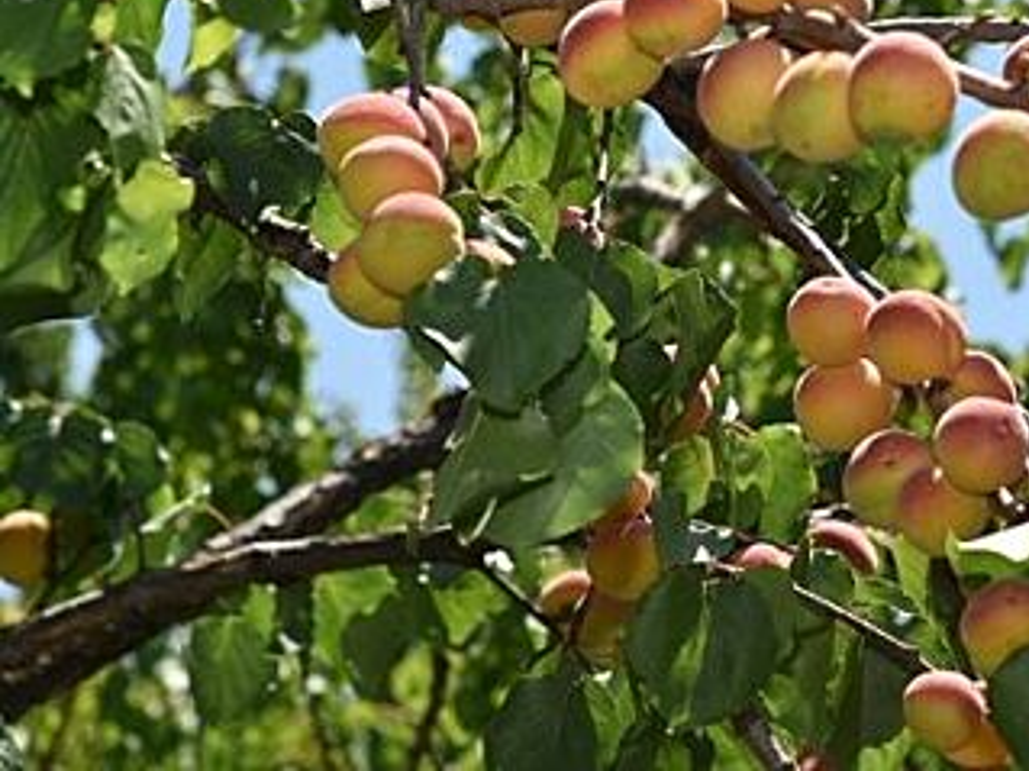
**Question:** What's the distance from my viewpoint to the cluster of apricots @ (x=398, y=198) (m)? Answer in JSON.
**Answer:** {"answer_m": 1.63}

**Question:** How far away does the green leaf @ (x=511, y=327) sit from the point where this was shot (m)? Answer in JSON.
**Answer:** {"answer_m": 1.61}

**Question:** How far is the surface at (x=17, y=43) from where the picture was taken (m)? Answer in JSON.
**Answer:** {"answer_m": 1.52}

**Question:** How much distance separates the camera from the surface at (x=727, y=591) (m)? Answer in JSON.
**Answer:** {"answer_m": 1.85}

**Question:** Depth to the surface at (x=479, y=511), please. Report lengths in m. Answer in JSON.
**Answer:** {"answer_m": 1.65}

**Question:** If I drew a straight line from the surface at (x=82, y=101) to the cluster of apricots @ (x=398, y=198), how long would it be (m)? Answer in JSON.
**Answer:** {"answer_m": 0.13}

